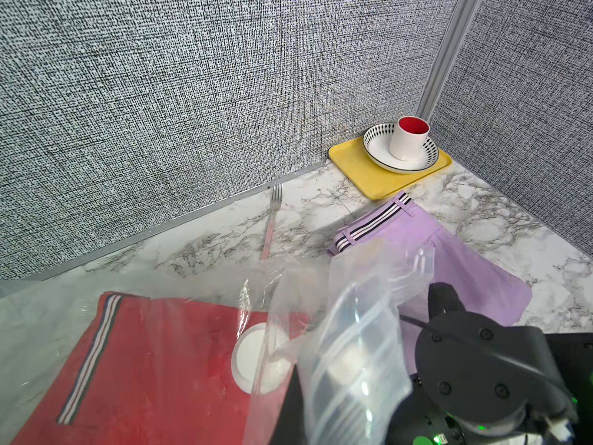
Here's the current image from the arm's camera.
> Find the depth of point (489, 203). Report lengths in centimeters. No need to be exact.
60 centimeters
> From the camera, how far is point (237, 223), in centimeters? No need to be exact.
54 centimeters
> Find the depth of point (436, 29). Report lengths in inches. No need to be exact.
25 inches
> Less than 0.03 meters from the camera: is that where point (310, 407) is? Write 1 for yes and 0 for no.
0
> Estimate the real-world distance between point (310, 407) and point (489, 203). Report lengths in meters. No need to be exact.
0.72 meters
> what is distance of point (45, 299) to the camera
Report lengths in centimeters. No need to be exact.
44 centimeters
